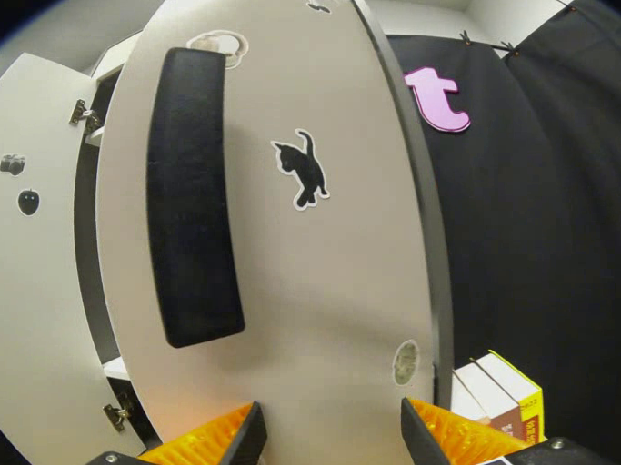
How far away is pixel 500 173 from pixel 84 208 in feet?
3.37

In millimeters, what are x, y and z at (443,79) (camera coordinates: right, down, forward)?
(433, -613, 791)

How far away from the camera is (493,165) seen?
735mm

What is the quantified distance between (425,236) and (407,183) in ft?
0.21

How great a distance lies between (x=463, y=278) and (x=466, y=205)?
232mm

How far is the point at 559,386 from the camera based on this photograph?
567mm

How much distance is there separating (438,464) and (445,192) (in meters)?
0.79

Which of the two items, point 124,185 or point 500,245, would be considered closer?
point 124,185

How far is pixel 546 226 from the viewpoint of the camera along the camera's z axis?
67.5 centimetres

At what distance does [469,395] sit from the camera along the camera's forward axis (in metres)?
0.29

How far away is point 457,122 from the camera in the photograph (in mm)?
767

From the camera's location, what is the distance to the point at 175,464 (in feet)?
0.21

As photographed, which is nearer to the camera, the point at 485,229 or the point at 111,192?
the point at 111,192

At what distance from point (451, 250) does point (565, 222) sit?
43.9 cm

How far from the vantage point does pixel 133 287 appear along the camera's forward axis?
0.10m

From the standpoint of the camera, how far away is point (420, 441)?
0.297 ft

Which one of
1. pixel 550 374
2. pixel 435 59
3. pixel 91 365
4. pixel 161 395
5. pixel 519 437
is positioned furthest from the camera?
pixel 435 59

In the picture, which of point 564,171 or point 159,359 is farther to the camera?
point 564,171

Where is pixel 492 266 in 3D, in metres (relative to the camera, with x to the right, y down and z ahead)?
(0.508, 0.094, 0.694)

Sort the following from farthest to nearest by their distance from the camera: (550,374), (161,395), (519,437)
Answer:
(550,374)
(519,437)
(161,395)

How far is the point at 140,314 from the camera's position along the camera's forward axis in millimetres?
105

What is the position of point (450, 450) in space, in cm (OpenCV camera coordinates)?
(5.5, 9.5, 7.3)

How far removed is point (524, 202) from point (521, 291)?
304mm
